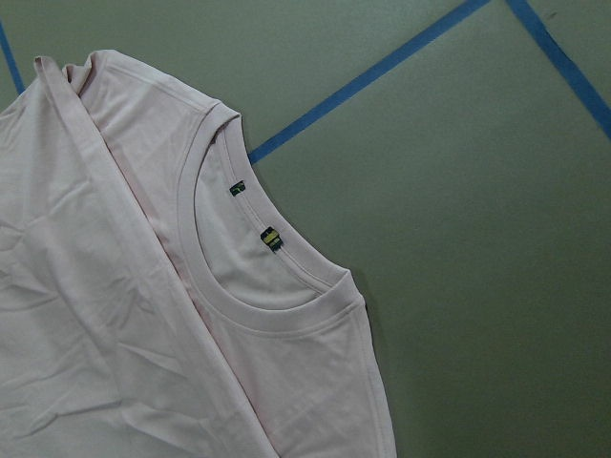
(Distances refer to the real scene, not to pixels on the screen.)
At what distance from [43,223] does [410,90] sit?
0.349m

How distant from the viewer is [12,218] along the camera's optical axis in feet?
1.407

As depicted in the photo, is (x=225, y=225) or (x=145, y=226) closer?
(x=225, y=225)

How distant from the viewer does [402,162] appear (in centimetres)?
30.1

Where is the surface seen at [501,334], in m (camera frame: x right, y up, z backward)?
(0.119, -0.065, -0.270)

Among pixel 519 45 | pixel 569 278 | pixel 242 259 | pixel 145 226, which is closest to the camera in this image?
pixel 569 278

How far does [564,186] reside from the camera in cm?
26.6

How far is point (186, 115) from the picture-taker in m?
0.363

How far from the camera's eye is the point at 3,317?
0.420 metres

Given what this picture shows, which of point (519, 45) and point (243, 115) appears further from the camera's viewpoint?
point (243, 115)

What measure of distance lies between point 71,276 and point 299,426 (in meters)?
0.242

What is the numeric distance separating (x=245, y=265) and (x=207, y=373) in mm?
87

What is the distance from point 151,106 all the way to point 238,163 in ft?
0.345

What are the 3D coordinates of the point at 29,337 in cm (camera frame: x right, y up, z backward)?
(-25.6, -10.1, -40.5)

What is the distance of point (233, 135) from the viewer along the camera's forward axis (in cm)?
34.2

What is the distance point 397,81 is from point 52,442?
41.3 cm

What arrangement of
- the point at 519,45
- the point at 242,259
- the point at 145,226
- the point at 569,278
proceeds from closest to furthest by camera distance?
the point at 569,278
the point at 519,45
the point at 242,259
the point at 145,226

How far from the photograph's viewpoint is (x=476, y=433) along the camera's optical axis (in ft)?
0.885

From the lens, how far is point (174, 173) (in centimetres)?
36.5

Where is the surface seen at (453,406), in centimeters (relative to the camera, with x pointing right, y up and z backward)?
(9.2, -11.2, -27.6)

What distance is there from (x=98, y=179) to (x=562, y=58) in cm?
37.0

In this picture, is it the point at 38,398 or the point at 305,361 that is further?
the point at 38,398

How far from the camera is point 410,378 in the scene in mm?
287
